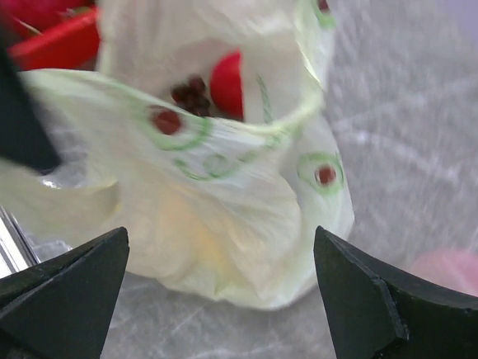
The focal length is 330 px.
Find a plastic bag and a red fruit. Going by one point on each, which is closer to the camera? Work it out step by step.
Plastic bag: at (221, 201), depth ≈ 24.9 cm
Red fruit: at (225, 82), depth ≈ 37.6 cm
Depths: 24.9 < 37.6
Closer: plastic bag
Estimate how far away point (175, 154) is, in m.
0.20
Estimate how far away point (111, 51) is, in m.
0.31
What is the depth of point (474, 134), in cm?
47.5
